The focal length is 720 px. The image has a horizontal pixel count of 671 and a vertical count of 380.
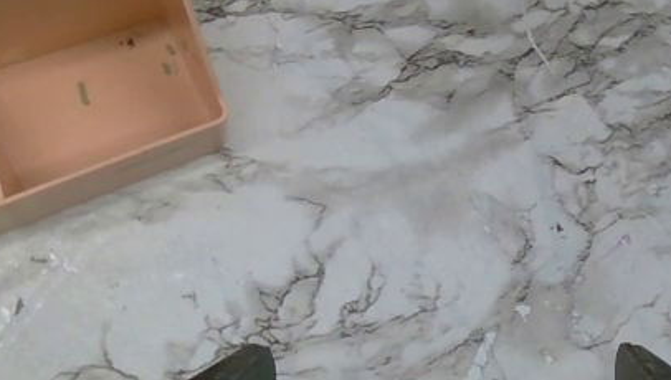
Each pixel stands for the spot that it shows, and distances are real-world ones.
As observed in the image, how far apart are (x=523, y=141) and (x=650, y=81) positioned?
8.7 cm

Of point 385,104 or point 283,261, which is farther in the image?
point 385,104

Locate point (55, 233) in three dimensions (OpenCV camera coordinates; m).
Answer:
(-0.111, 0.019, 0.315)

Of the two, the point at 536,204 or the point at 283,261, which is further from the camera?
the point at 536,204

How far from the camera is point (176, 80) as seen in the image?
0.33 metres

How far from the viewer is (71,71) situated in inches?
12.85

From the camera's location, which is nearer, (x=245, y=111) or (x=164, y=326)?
(x=164, y=326)

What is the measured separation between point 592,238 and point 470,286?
7.2cm

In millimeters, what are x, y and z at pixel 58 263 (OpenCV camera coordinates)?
(-109, 31, 313)

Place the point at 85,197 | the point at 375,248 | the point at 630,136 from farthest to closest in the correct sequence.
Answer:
1. the point at 630,136
2. the point at 375,248
3. the point at 85,197

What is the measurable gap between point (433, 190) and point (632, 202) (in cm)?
11.0

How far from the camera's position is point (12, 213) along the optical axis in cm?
29.3

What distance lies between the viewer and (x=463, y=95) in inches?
14.01

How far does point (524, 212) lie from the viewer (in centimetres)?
34.9

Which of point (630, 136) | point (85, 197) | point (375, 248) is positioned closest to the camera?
point (85, 197)

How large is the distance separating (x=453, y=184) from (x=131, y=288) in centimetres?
15.0

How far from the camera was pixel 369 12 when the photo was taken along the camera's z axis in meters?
0.36

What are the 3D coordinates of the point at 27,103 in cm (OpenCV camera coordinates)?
(-12.1, -3.3, 32.1)

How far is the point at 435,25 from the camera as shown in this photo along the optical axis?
36.0cm

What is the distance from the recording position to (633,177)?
1.188 feet

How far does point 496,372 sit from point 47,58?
23.7 centimetres

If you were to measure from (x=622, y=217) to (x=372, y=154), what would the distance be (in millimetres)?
136

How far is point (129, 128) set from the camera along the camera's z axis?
0.33m
